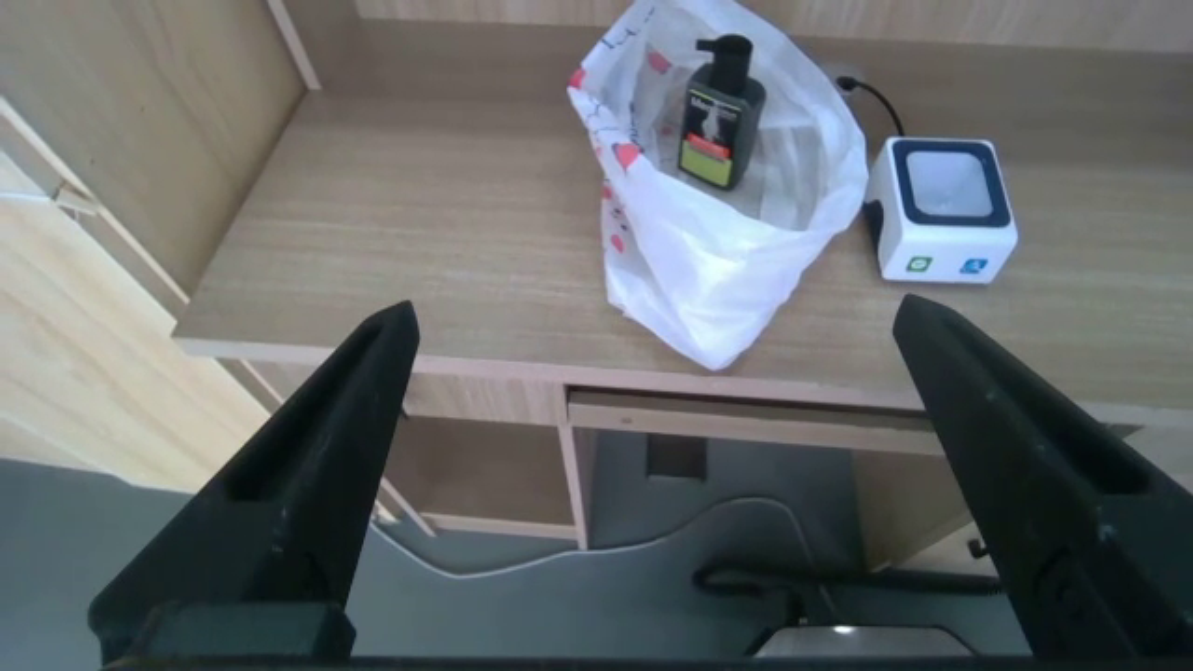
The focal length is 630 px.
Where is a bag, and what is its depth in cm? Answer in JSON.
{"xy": [711, 250], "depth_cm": 40.3}
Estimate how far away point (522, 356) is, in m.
0.474
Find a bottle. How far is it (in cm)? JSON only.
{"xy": [727, 95], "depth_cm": 49.6}
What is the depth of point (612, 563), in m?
1.064
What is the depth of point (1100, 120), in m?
0.624
